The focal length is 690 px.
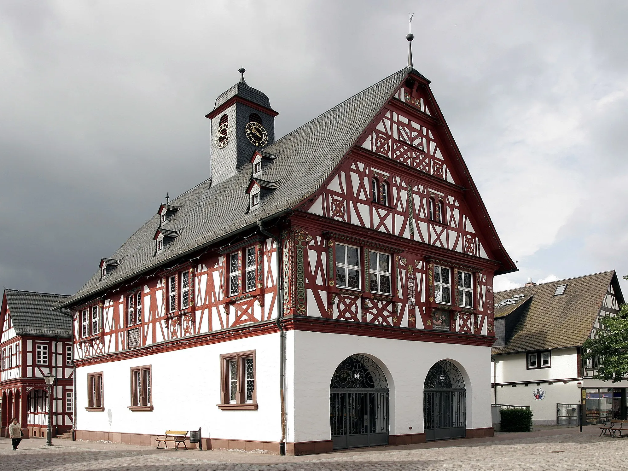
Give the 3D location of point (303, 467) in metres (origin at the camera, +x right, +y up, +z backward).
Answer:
(-0.23, -5.11, -15.16)

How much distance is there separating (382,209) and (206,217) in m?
7.56

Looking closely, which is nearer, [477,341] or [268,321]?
[268,321]

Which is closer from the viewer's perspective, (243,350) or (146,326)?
(243,350)

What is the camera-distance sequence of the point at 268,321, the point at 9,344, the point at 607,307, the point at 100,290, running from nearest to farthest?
1. the point at 268,321
2. the point at 100,290
3. the point at 607,307
4. the point at 9,344

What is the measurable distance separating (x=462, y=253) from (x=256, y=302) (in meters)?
8.72

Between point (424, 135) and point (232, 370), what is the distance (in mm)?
10626

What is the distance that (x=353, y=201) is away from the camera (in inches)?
832

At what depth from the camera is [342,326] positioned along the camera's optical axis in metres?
19.7

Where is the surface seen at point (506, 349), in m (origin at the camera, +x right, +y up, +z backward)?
(10.98, -6.52, -39.22)

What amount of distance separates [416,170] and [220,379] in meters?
9.59

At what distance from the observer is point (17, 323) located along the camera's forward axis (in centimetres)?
4497

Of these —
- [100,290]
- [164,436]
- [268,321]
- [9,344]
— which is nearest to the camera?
[268,321]

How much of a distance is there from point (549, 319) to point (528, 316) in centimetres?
187

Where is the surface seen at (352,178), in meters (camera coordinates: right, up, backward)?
(1.21, 1.76, -21.34)

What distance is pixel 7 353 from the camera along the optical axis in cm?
4782

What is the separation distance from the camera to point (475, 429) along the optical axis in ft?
79.6

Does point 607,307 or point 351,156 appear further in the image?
point 607,307

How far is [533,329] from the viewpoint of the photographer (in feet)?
129

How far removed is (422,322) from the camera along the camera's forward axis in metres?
22.6

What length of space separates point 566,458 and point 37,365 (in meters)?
37.0

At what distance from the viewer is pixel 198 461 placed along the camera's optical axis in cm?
1762

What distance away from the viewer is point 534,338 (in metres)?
38.6
